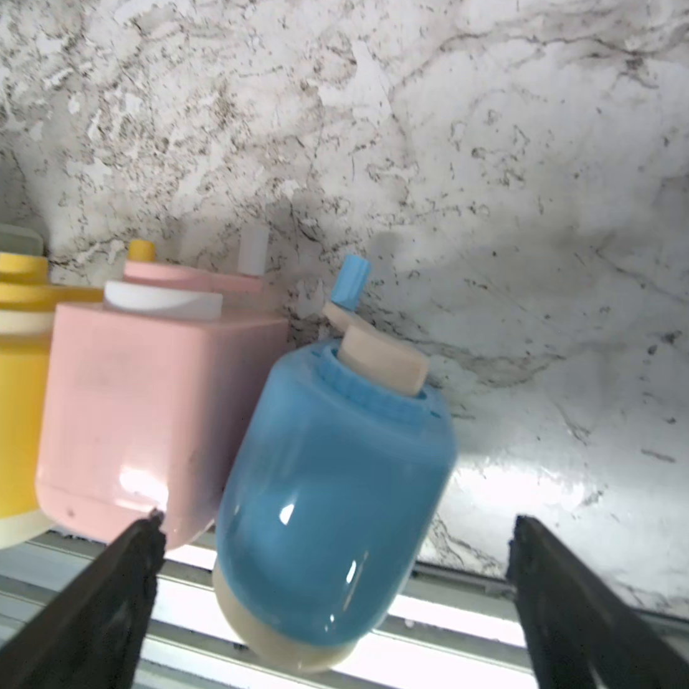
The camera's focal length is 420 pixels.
wrist camera vertical offset from the gripper axis to the darker blue sharpener near (336, 463)
(in inches) Up 0.4 inches.
Report the distance the darker blue sharpener near (336, 463) lies ahead of the fingertips along the gripper's heading. (in inches) 0.6 inches.
